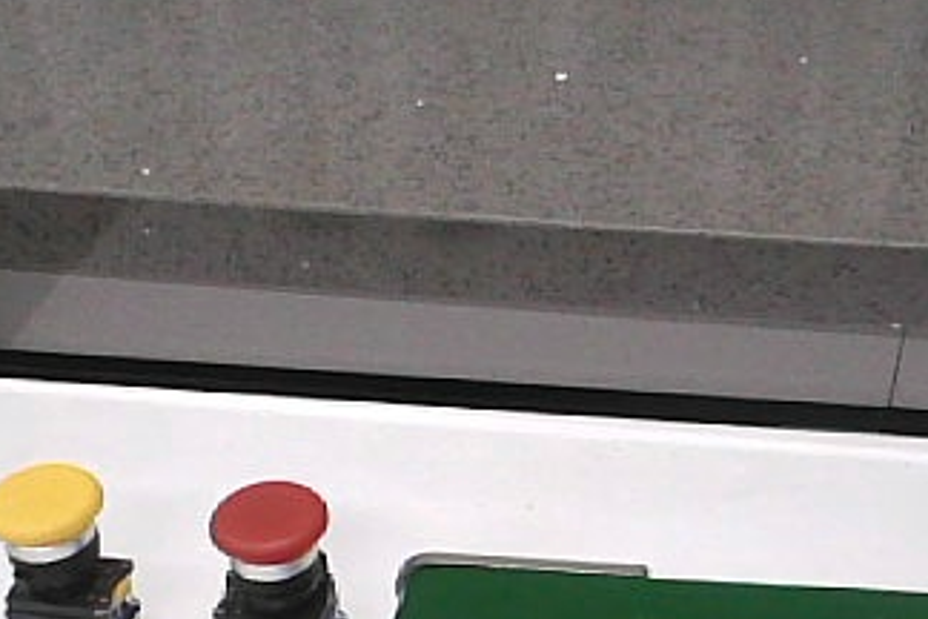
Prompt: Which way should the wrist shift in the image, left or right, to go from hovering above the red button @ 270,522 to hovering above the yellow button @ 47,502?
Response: left

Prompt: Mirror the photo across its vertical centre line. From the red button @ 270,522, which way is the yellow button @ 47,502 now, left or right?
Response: right

